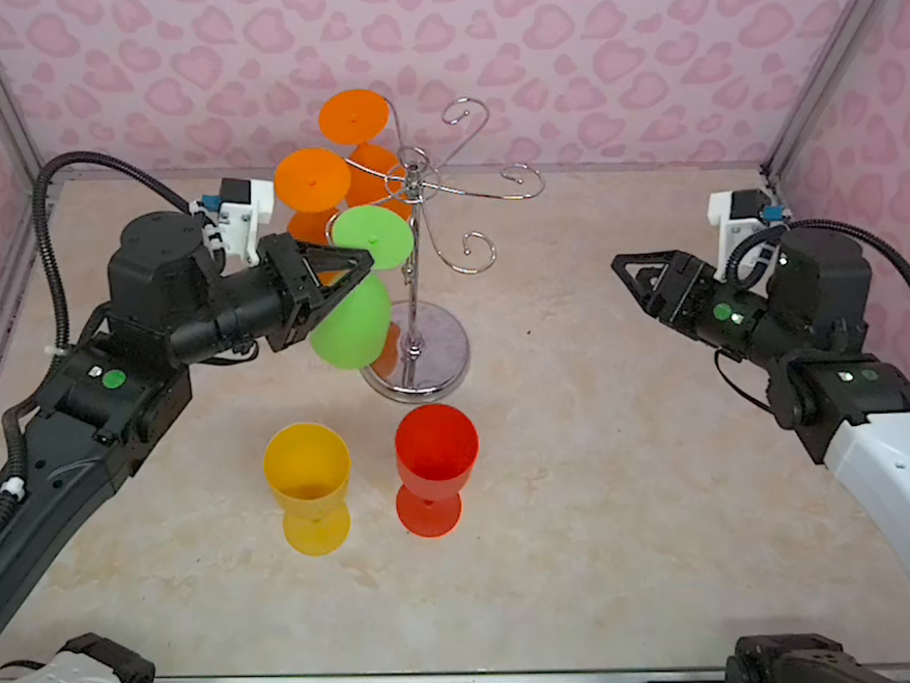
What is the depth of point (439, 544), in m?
0.869
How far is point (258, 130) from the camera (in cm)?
120.2
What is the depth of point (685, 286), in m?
0.688
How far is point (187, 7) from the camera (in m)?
1.042
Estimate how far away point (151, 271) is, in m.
0.515
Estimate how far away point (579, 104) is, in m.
1.177
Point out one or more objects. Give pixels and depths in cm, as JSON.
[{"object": "yellow plastic wine glass", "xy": [305, 463], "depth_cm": 80.4}, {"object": "red plastic wine glass", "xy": [435, 448], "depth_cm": 76.4}, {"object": "chrome wine glass rack", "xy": [425, 354], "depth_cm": 104.2}]
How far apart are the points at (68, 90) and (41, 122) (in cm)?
8.5
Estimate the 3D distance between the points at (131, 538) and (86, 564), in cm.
5.2
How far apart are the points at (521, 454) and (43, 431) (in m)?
0.598
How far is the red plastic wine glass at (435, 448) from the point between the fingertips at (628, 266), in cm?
26.9
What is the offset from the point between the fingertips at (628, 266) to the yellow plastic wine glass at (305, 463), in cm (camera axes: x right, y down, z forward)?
-33.2, 20.5, 1.1
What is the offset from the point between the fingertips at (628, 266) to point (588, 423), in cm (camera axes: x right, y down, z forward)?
0.5, 19.9, 16.3
